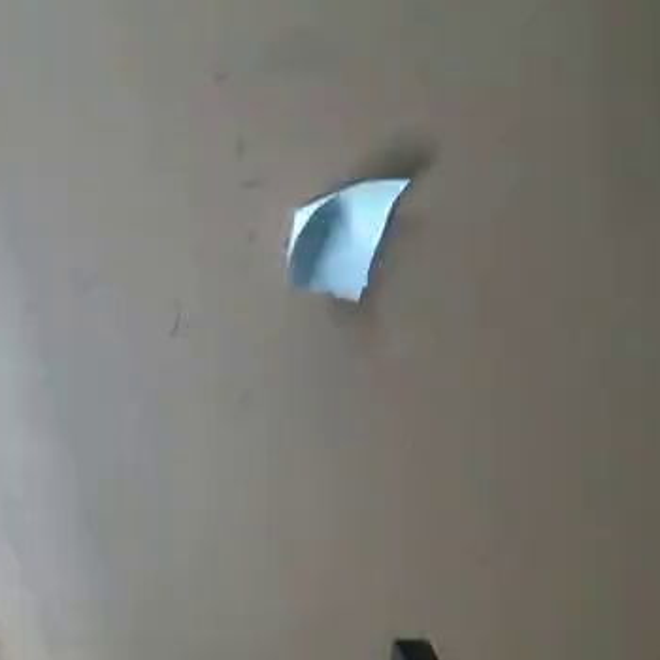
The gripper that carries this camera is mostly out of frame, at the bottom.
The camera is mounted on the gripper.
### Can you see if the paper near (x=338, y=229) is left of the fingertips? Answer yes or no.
no

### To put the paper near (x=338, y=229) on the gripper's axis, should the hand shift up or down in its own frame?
Go up.

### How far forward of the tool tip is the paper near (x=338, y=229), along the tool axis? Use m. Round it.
Around 0.24 metres forward.

